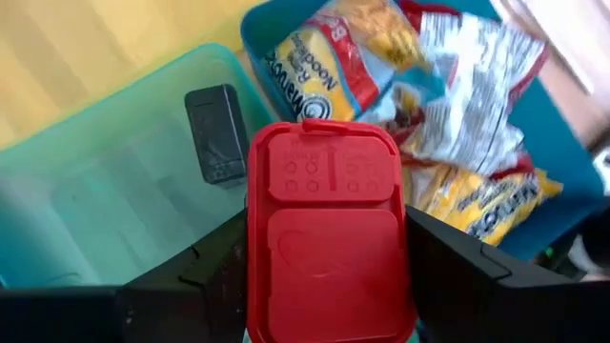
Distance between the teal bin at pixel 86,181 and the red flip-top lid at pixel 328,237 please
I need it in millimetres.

Around 243mm.

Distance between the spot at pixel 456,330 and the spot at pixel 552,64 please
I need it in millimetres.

Around 359mm.

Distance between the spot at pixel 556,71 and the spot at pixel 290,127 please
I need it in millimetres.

Around 357mm.

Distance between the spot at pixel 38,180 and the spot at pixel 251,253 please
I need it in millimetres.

Around 252mm.

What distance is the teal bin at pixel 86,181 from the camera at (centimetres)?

I'd estimate 24.8cm.

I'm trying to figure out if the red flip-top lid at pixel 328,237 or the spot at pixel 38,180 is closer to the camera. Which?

It looks like the red flip-top lid at pixel 328,237 is nearer.

